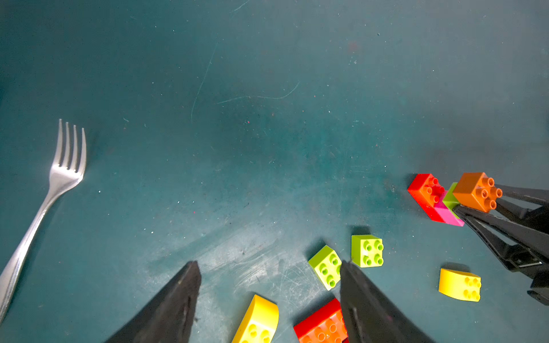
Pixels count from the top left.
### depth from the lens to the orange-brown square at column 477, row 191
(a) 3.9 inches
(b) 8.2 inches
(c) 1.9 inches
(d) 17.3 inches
b

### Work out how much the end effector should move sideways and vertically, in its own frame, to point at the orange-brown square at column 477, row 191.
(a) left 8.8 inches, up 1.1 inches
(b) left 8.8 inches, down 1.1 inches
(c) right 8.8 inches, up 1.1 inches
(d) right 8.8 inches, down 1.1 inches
d

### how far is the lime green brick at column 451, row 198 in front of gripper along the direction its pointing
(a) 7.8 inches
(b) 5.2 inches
b

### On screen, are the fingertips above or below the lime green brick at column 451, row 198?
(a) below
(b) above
a

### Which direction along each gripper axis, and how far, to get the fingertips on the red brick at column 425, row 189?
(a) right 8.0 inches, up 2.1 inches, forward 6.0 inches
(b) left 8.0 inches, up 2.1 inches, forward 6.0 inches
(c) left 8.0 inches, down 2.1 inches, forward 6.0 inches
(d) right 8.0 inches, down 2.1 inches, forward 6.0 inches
d

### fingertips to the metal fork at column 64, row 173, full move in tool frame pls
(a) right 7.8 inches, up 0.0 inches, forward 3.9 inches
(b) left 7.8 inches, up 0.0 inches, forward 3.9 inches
b

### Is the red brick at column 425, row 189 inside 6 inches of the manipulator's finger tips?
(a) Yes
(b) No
b

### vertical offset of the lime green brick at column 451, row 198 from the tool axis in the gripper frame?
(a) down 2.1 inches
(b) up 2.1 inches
a

